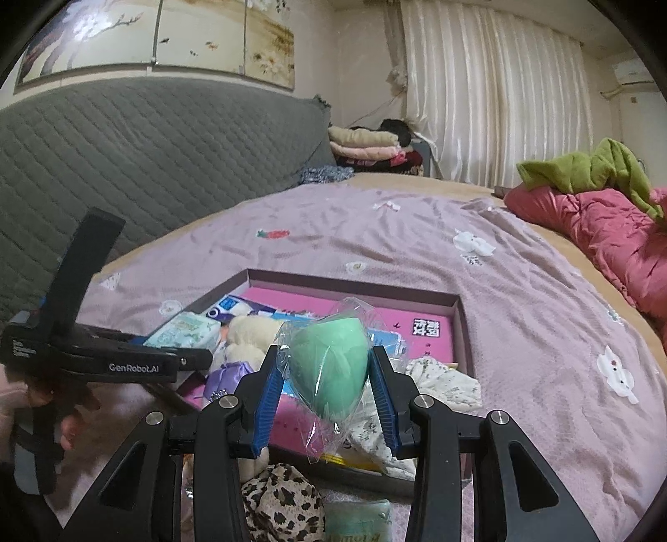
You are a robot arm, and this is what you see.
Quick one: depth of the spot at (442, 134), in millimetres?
It's 2135mm away.
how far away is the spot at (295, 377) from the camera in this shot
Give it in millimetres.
Depth: 96mm.
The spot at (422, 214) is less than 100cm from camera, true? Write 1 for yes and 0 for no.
1
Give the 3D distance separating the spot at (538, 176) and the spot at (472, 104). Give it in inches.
roughly 78.1in
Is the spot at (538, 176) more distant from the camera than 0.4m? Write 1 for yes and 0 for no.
1
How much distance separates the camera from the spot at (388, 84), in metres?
Depth: 2.067m.
